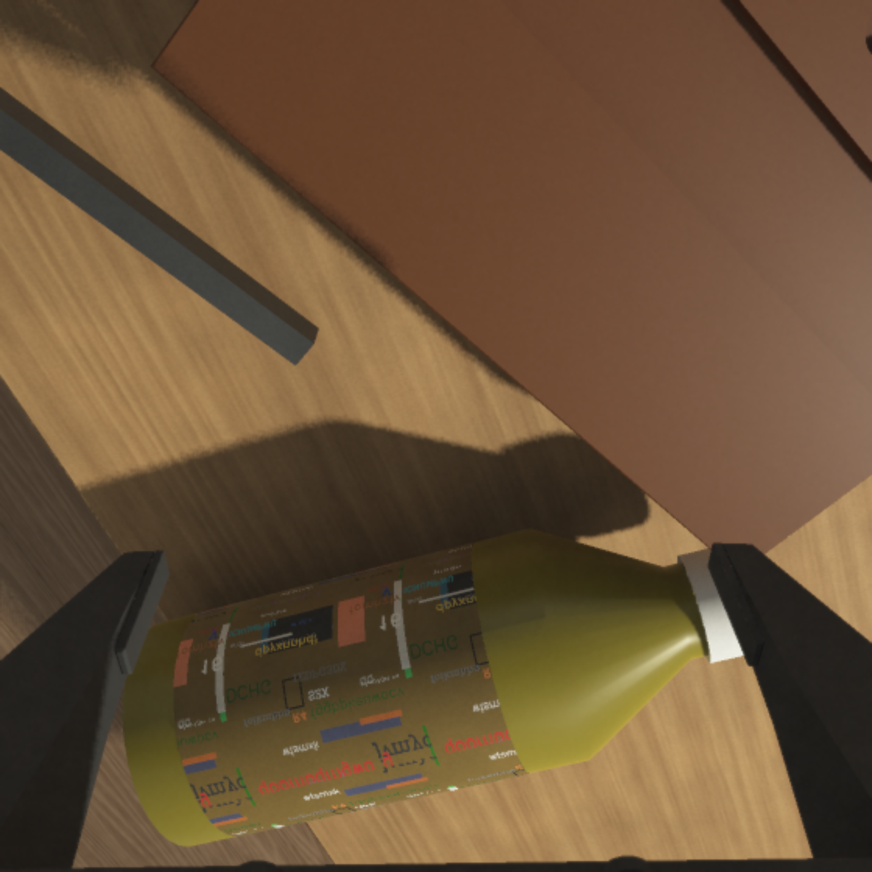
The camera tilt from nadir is 29 deg.
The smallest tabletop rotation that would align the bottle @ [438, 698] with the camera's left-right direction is 17 deg.
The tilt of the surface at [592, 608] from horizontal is 62 deg.
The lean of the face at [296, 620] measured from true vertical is 7 deg.
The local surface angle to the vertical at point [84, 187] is 90 deg.
